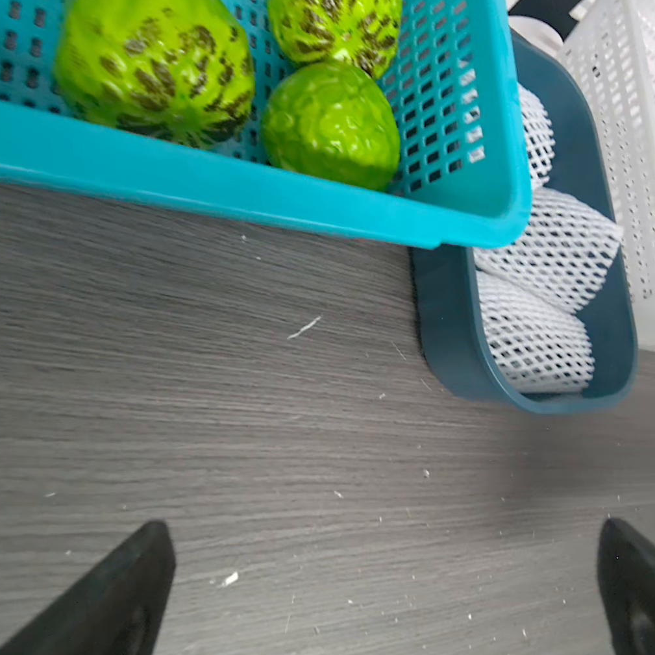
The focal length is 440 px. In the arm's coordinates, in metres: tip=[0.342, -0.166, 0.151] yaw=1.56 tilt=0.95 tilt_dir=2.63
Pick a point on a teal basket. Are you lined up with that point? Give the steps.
Teal basket: pixel (213, 194)
Where the gripper would land if lowered straight down: (214, 501)
Gap right in the image ≈ -0.038 m
Gap up in the image ≈ 0.083 m
Image right, in the arm's axes = (cos(yaw), sin(yaw)) = (cos(1.56), sin(1.56)) = (0.011, 1.000)
Image up, in the arm's axes = (-sin(yaw), cos(yaw)) = (-1.000, 0.011)
Move = gap right * image right + gap up * image up = -0.038 * (0.011, 1.000) + 0.083 * (-1.000, 0.011) = (-0.083, -0.037) m
New position = tip + move = (0.342, -0.166) + (-0.083, -0.037) = (0.259, -0.203) m
Length of the move = sqrt((-0.083)^2 + (-0.037)^2) = 0.091 m
Lined up (within 0.02 m)? 0.091 >= 0.02, so no
